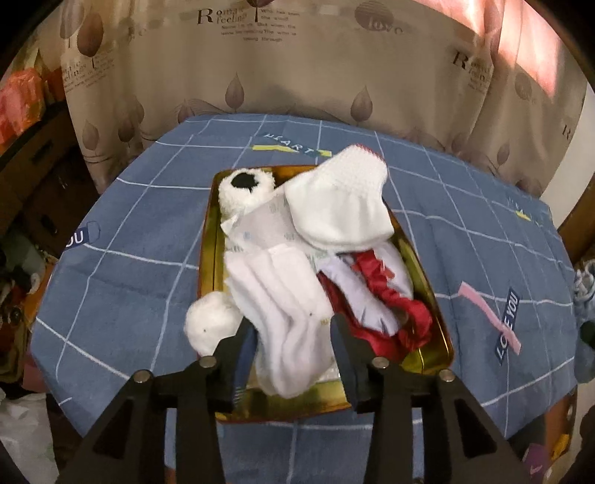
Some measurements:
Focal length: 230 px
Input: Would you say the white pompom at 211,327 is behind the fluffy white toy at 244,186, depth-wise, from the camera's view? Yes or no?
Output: No.
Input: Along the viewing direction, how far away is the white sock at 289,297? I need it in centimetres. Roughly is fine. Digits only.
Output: 11
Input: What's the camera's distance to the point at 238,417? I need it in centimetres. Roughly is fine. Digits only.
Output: 10
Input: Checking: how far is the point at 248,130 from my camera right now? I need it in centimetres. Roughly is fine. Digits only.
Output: 40
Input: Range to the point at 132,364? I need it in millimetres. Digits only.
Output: 146
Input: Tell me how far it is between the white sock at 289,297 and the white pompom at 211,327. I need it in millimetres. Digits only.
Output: 47
